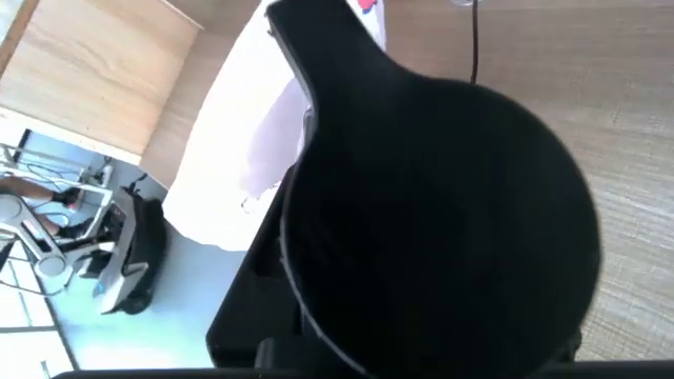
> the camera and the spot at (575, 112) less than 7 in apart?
no
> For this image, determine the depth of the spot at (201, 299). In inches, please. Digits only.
59.4
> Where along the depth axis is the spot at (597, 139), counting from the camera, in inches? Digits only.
11.3
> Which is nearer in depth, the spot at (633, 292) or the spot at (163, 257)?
spot at (633, 292)
